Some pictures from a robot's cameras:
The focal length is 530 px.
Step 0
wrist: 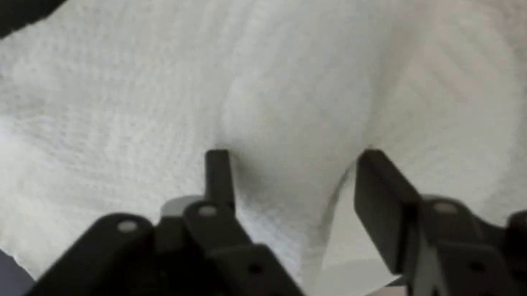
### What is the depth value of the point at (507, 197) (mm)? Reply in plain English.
The point at (507, 197) is at a depth of 185 millimeters.

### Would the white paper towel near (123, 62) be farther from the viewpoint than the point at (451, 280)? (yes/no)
Yes.

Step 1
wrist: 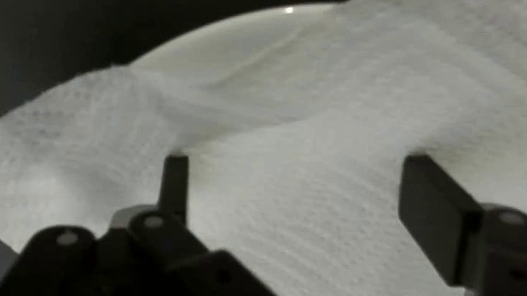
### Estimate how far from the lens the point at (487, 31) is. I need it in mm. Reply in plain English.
From the lens, the point at (487, 31) is about 144 millimeters away.

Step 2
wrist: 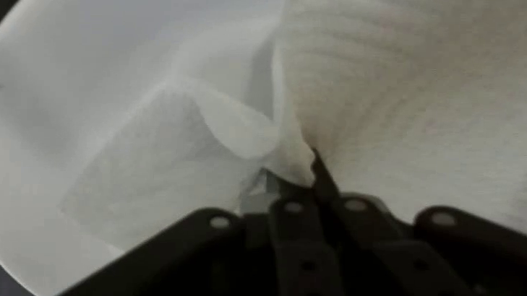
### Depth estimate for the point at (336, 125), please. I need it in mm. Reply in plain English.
The camera sees the point at (336, 125) at a depth of 161 millimeters.

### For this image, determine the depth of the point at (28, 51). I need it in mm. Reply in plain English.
Seen from the camera, the point at (28, 51) lies at a depth of 125 millimeters.

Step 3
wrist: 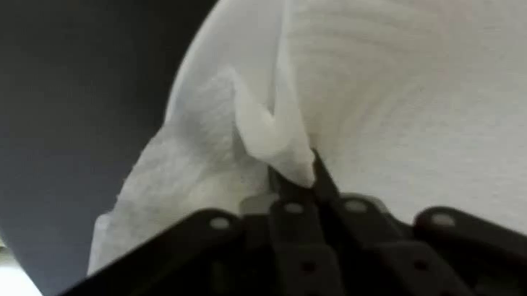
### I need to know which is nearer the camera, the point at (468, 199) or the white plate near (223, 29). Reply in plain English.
In the depth comparison of the point at (468, 199) and the white plate near (223, 29), the closer one is the white plate near (223, 29).

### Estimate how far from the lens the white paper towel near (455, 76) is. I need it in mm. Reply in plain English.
The camera is separated from the white paper towel near (455, 76) by 156 millimeters.

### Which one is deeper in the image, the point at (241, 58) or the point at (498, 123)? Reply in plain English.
Between the point at (498, 123) and the point at (241, 58), the object deeper in the scene is the point at (498, 123).

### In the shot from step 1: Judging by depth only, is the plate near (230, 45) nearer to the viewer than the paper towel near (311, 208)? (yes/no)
Yes.

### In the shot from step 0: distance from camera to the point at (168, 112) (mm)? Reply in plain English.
The distance from the camera to the point at (168, 112) is 155 millimeters.

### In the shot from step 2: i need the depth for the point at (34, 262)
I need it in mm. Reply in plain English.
Seen from the camera, the point at (34, 262) lies at a depth of 175 millimeters.

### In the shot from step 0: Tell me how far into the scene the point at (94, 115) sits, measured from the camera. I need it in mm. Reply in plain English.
The camera sees the point at (94, 115) at a depth of 154 millimeters.

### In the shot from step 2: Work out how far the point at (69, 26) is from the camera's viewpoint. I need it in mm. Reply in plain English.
The point at (69, 26) sits 125 millimeters from the camera.

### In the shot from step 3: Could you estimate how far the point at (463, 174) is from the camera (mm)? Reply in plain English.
The estimated depth of the point at (463, 174) from the camera is 177 millimeters.

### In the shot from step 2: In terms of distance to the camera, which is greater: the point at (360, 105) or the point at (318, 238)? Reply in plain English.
Seen from the camera, of the point at (360, 105) and the point at (318, 238) the further one is the point at (360, 105).

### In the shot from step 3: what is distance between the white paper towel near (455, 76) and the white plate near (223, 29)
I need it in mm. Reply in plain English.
The real-world distance between the white paper towel near (455, 76) and the white plate near (223, 29) is approximately 67 millimeters.

